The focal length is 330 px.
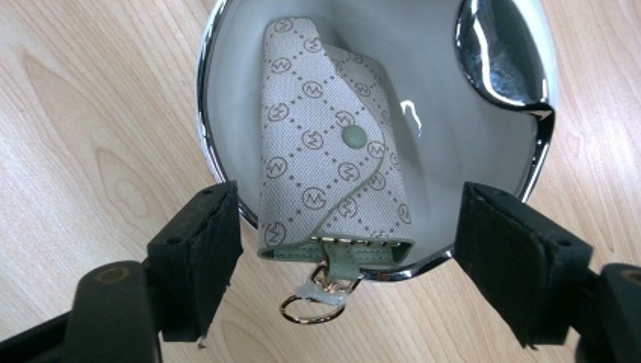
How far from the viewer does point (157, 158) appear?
0.186 m

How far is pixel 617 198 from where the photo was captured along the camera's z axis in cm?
26.4

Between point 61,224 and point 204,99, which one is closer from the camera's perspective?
point 204,99

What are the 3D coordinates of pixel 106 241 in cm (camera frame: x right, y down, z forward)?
(-12.2, 3.4, 18.7)

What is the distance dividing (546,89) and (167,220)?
0.623 ft

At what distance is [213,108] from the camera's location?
0.124 meters

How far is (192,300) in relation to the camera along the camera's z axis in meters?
0.067

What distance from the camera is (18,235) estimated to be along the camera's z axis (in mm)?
177

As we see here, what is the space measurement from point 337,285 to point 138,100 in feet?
0.481

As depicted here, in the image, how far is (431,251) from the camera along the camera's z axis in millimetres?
133

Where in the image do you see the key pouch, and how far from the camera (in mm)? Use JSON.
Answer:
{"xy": [328, 144], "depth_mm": 125}

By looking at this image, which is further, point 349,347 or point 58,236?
point 349,347

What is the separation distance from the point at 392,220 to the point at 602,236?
24.7cm

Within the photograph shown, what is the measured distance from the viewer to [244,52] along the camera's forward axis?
0.140 metres

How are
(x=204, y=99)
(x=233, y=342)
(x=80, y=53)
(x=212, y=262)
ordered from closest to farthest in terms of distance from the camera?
(x=212, y=262) → (x=204, y=99) → (x=80, y=53) → (x=233, y=342)

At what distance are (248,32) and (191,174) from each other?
9.0 cm

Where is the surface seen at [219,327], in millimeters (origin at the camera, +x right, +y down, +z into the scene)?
(-63, 92, 207)

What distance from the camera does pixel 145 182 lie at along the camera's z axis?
0.613 ft
